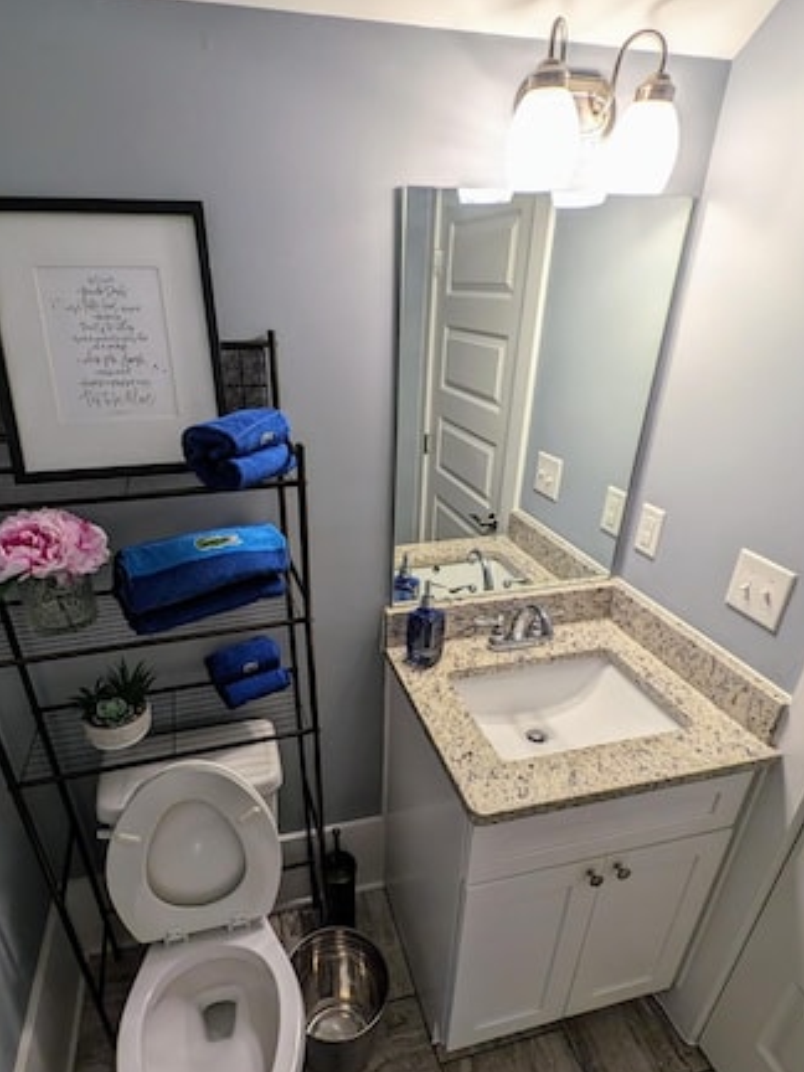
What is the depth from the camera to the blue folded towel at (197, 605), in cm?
108.1
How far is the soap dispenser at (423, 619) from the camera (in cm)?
140.1
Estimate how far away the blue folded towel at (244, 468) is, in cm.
96.5
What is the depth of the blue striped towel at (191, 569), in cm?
104.4
